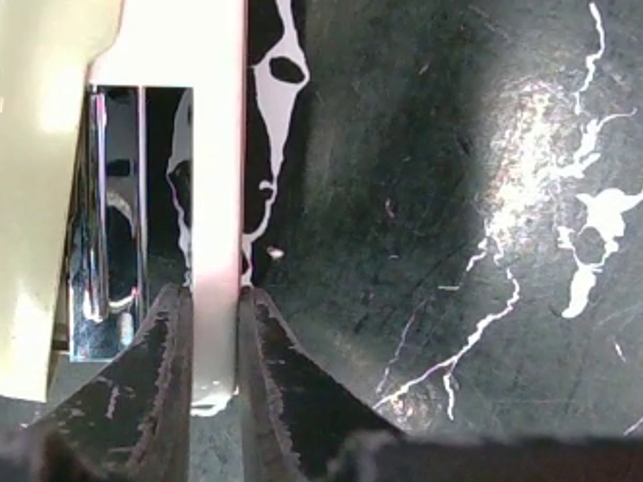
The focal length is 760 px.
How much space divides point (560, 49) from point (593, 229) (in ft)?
0.113

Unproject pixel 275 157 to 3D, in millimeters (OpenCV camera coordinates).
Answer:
(-9, -17, 154)

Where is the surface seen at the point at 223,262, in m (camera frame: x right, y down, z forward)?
(-0.017, 0.004, 0.131)

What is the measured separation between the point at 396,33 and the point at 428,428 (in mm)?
82

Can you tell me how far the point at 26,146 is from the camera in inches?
4.70

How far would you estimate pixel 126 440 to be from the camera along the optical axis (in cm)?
7.6

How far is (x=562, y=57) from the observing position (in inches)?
5.62

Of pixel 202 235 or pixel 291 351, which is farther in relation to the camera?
pixel 202 235

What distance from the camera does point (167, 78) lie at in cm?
12.3

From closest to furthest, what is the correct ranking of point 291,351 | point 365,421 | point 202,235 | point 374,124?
point 365,421 → point 291,351 → point 202,235 → point 374,124

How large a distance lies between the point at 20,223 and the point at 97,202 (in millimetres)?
15

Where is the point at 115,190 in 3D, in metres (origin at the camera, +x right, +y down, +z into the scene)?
(-0.038, -0.009, 0.135)

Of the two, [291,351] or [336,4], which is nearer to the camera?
[291,351]

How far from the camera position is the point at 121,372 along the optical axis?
9.8 centimetres

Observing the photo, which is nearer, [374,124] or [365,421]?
[365,421]

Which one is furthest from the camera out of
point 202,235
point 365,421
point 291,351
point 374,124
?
point 374,124

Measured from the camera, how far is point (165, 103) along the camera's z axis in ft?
0.452

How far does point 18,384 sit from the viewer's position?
0.432 feet

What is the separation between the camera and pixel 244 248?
160 millimetres

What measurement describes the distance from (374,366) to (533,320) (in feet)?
0.109

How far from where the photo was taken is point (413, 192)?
153 mm

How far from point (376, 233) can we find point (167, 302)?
46 mm

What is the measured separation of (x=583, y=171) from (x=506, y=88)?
21 millimetres
